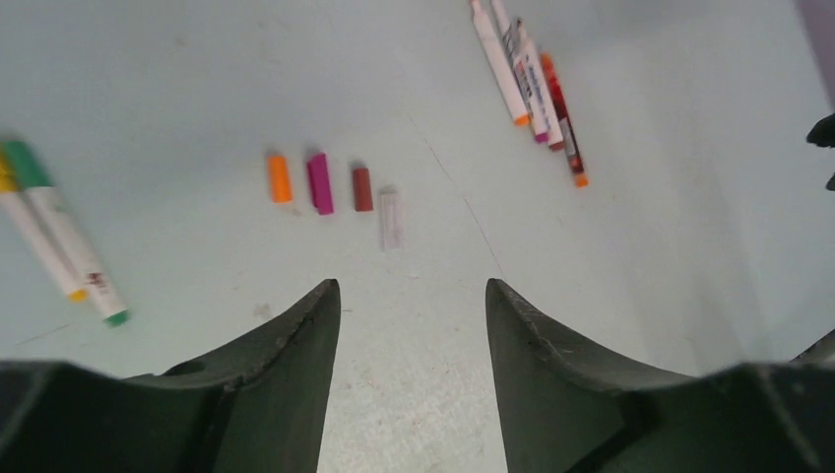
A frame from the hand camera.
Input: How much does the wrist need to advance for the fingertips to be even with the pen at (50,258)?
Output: 7.0 cm.
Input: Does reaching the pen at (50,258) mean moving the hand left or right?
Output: Should be left.
